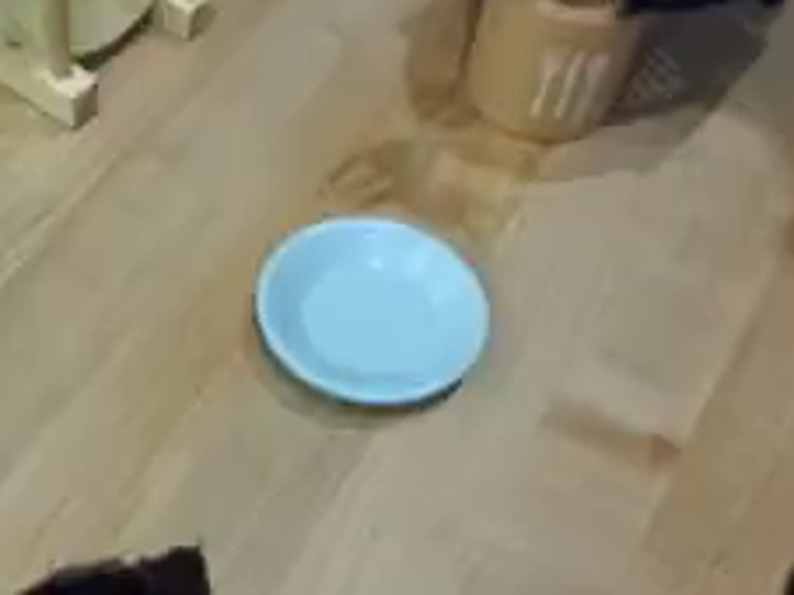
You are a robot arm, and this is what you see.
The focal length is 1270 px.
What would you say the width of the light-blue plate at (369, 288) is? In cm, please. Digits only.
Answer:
7.9
